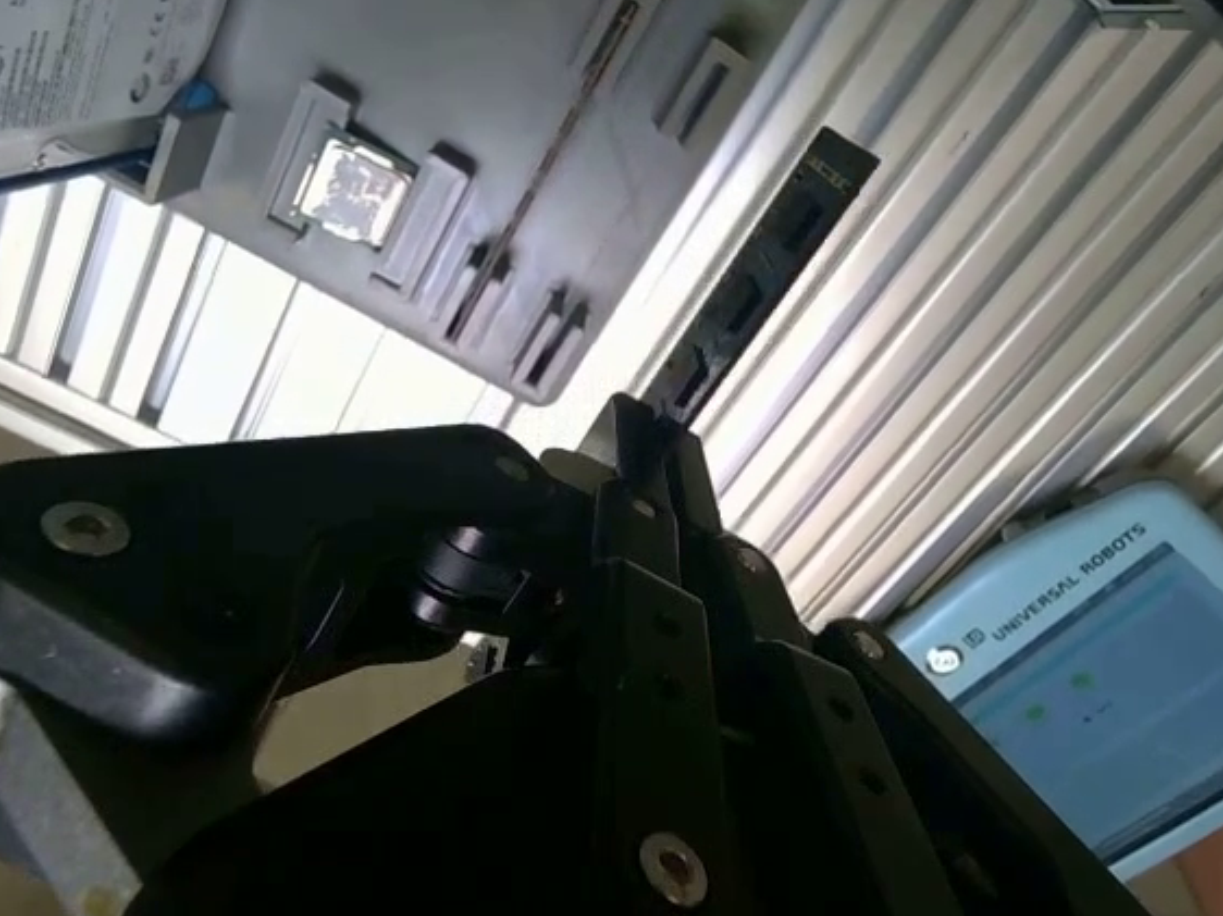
The span of the ram seen at (767, 277) along its longest direction is 5.2 centimeters.
